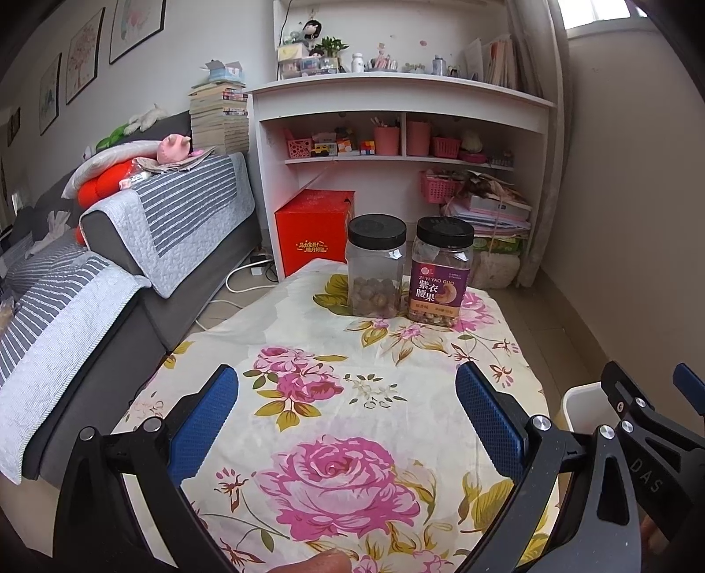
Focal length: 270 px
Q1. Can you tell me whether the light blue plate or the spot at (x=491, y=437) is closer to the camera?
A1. I can't spot any light blue plate.

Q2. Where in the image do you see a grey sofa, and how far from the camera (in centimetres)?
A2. (x=132, y=273), 54 centimeters

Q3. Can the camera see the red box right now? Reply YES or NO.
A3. YES

